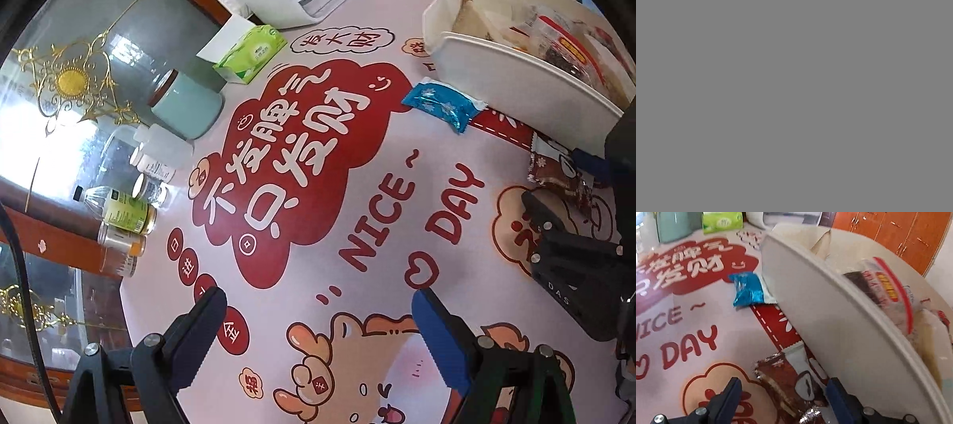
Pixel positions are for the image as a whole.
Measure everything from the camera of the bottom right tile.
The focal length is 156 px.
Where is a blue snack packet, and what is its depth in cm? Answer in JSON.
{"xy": [747, 289], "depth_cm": 17.0}
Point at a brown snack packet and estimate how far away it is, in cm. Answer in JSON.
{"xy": [791, 392], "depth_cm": 12.1}
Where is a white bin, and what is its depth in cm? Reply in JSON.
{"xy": [834, 321], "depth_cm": 10.4}
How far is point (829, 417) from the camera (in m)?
0.111
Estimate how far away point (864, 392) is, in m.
0.098
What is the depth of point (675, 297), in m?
0.178
